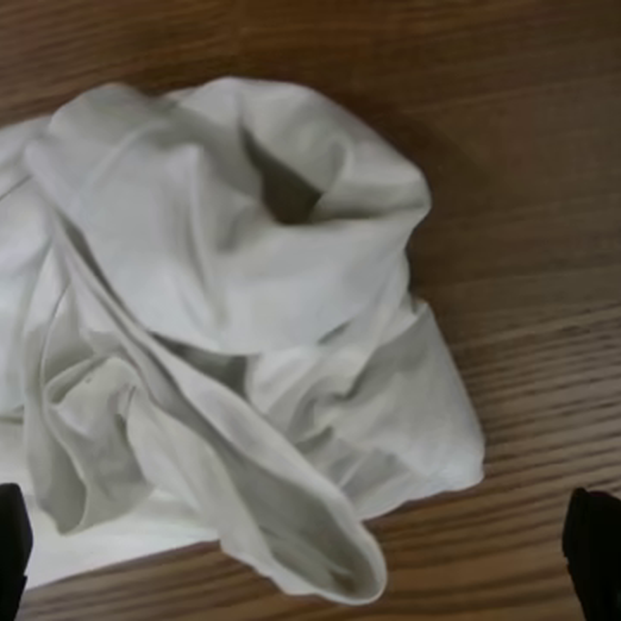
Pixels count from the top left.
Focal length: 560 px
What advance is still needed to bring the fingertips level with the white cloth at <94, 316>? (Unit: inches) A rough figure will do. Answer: 4 inches
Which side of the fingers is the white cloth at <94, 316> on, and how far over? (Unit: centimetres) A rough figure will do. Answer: 7 centimetres to the left
